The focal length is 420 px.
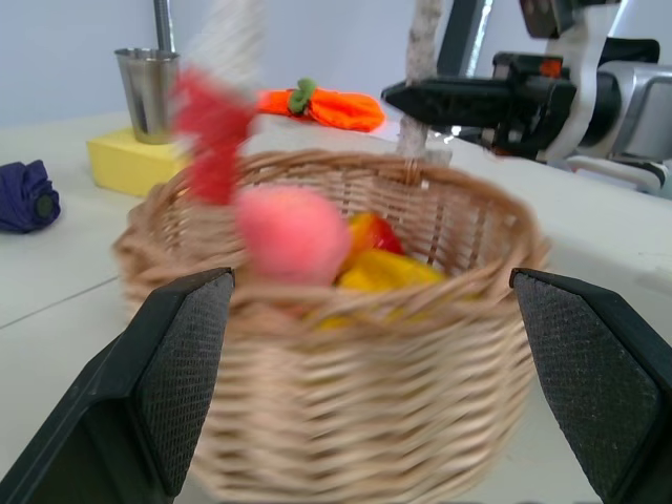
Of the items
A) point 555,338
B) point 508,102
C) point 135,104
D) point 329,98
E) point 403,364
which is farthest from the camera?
point 329,98

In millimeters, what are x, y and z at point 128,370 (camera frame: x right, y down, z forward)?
(-30, 17, 61)

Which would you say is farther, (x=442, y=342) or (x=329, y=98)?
(x=329, y=98)

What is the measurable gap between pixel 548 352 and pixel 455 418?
0.074 metres

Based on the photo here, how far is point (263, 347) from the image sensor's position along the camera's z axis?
12.2cm

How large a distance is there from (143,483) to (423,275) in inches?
7.19

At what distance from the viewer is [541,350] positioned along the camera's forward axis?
9.3cm

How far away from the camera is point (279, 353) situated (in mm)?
123

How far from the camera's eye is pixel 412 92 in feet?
0.774

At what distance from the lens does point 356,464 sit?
0.143 meters

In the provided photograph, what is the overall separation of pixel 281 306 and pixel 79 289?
0.236 m

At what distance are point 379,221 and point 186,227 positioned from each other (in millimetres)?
118

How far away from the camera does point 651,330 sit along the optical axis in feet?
0.225

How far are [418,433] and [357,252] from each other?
11.6 centimetres

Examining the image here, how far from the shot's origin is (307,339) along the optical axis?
4.70 inches

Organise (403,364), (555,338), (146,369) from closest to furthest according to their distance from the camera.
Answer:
(146,369) < (555,338) < (403,364)

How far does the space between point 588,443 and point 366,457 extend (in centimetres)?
8.4

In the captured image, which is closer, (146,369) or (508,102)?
(146,369)

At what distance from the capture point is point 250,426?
0.138 metres

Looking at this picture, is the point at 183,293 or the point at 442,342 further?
the point at 442,342

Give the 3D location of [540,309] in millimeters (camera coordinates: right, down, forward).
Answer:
(44, 12, 90)

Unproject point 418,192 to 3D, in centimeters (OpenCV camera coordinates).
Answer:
(5.4, -3.9, 27.0)

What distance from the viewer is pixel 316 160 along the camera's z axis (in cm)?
28.8
